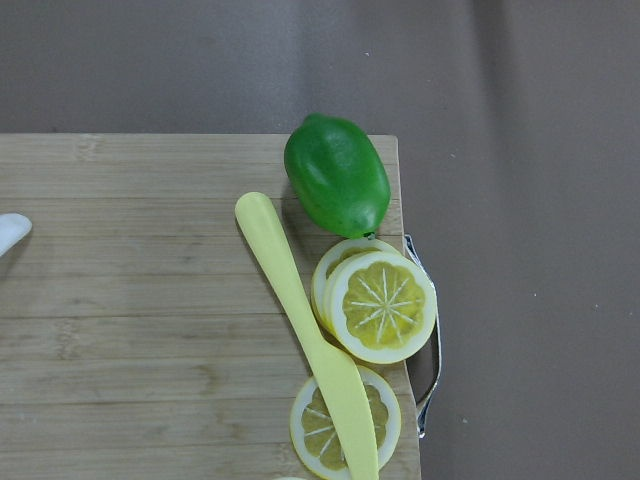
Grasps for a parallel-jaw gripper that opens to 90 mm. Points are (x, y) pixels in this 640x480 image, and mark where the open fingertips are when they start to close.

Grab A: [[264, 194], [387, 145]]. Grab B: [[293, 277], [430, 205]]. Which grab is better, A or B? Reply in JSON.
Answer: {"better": "A", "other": "slips"}

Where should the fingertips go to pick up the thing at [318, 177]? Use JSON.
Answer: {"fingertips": [[278, 209], [388, 160]]}

